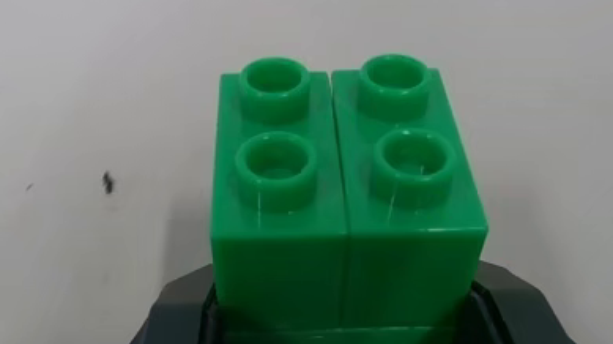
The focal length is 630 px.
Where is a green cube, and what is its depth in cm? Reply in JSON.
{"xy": [278, 232], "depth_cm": 7.5}
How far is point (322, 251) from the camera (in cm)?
7.6
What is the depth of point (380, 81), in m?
0.095
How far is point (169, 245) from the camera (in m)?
0.118
